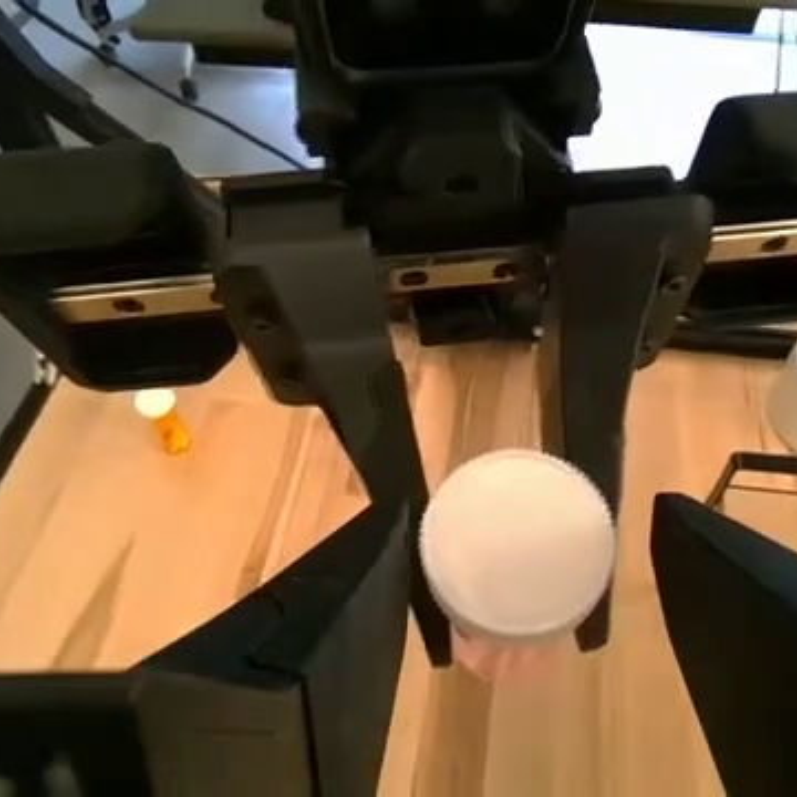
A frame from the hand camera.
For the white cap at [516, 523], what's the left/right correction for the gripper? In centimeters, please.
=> Left: 0.4 cm.
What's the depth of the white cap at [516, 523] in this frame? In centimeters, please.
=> Roughly 10.5 cm.
